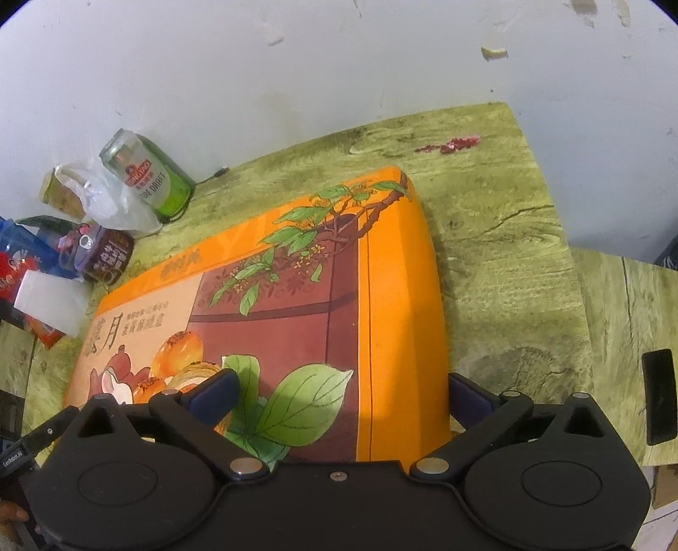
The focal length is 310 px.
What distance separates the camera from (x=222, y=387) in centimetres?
11.7

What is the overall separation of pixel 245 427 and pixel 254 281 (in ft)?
0.269

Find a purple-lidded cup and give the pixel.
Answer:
(104, 257)

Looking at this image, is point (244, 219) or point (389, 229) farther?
point (244, 219)

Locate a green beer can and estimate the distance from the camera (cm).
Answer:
(148, 178), 37.4 cm

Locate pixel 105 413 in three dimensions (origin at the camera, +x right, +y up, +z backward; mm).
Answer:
(-67, -33, -68)

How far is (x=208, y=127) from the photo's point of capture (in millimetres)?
359

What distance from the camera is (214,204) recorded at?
405 mm

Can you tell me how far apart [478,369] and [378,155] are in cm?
24.0

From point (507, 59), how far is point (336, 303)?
325 millimetres

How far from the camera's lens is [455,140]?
28.4 cm

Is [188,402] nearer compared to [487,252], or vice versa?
[188,402]

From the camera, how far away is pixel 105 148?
31.8 cm

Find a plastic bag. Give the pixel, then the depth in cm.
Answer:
(106,199), 36.5 cm

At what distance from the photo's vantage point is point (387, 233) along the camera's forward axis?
0.153 metres

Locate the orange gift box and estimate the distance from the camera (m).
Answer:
(297, 305), 0.152 m

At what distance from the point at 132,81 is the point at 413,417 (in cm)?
46.6

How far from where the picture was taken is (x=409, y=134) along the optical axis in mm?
313

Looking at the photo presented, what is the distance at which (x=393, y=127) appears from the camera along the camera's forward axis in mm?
328

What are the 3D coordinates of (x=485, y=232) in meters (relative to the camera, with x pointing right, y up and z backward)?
(0.116, 0.052, -0.232)
